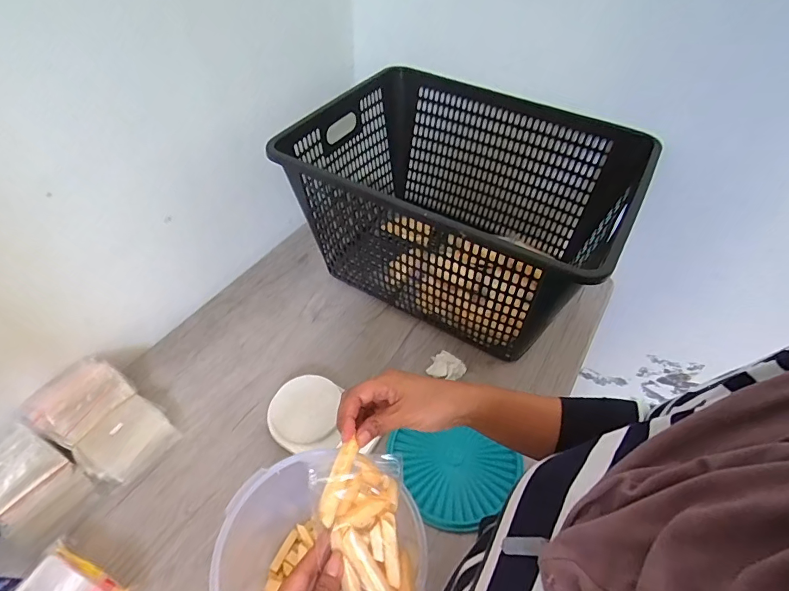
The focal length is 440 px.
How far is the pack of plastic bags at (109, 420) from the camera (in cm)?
67.0
